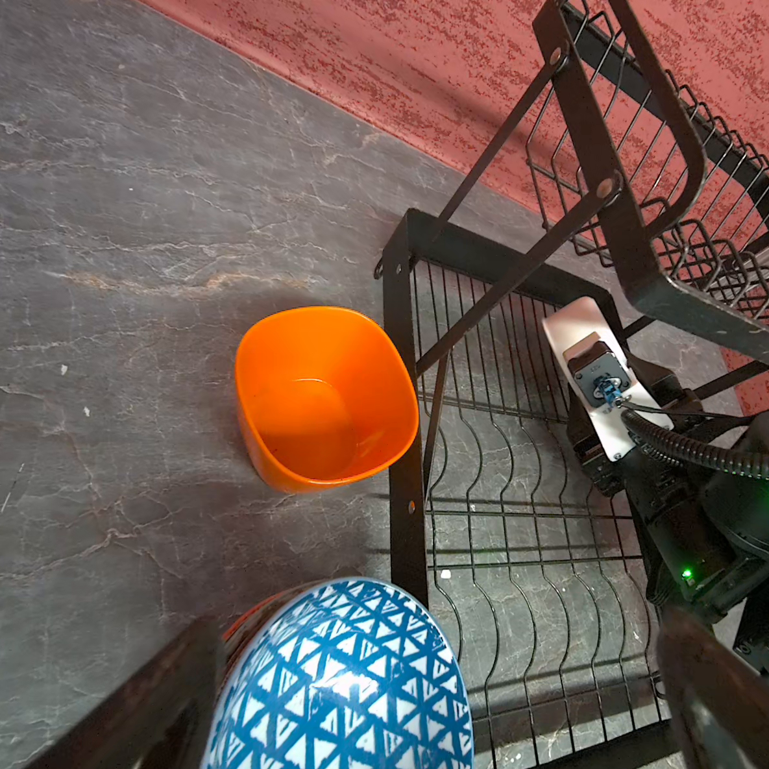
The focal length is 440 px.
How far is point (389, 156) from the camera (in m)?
0.52
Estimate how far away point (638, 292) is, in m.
0.18
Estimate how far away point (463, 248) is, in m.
0.44
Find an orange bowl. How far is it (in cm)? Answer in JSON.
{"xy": [326, 390], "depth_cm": 35.2}
